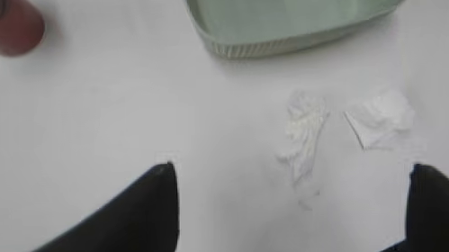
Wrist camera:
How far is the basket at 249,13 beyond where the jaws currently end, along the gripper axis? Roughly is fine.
Roughly 0.36 metres ahead of the tips.
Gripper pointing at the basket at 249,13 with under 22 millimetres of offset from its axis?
No.
